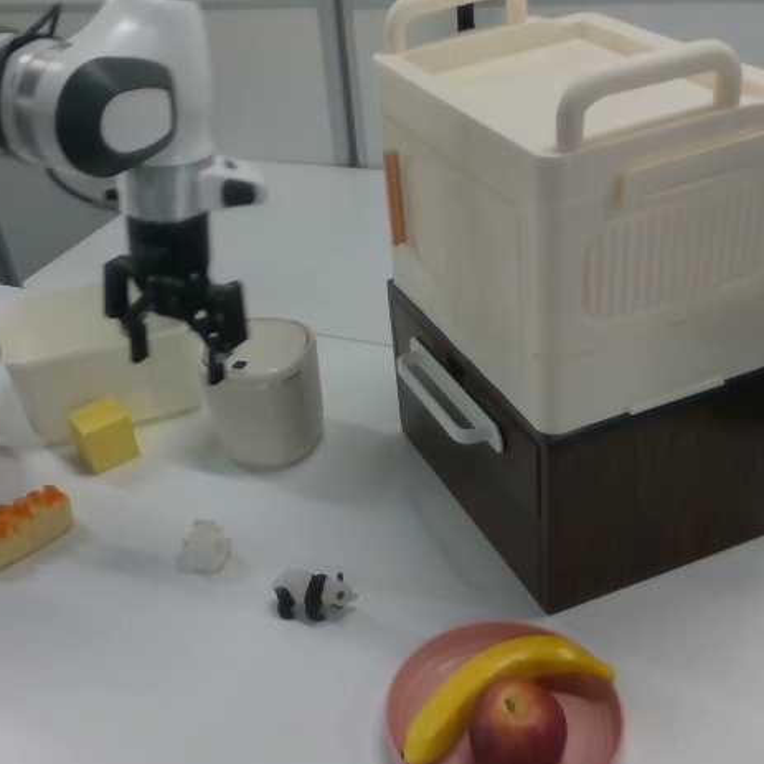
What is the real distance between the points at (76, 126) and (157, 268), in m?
0.177
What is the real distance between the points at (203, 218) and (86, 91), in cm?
18.7
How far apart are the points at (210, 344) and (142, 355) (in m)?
0.102
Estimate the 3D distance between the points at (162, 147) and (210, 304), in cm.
16.8
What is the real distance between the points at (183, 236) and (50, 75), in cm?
18.9
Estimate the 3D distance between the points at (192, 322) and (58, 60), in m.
0.266
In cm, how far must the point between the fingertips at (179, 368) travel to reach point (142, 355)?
4.4
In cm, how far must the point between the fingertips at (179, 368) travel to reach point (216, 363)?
5.6
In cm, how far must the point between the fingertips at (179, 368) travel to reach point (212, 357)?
5.8
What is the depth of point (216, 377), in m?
0.953
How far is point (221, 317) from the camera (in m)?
0.910
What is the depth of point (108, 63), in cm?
74.9
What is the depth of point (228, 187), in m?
0.873
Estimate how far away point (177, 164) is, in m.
0.840
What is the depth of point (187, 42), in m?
0.804
